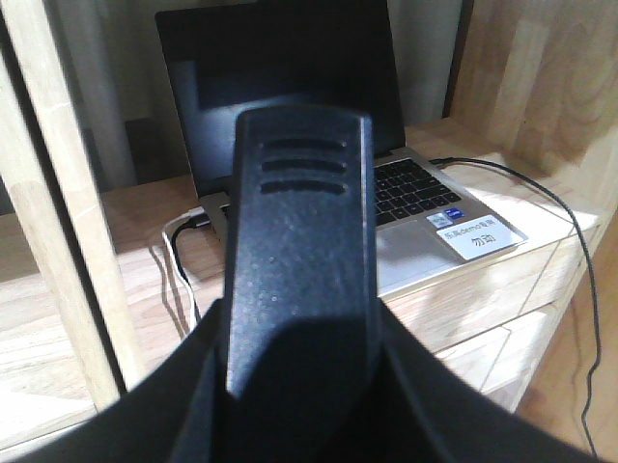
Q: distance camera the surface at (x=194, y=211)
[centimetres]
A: The depth is 57 centimetres.
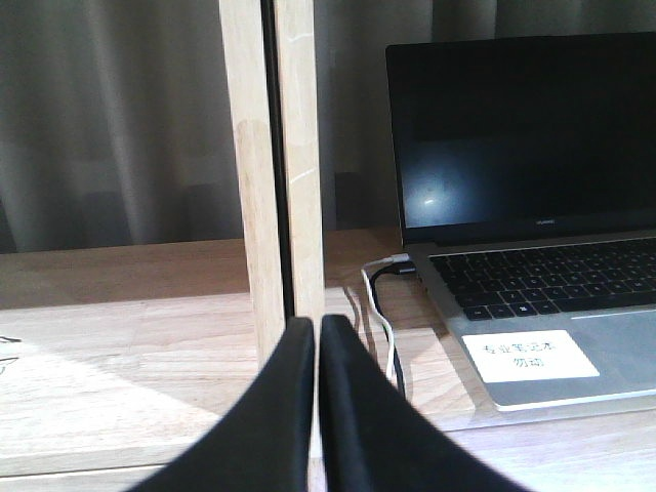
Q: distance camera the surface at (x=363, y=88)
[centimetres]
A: The depth is 62 centimetres.
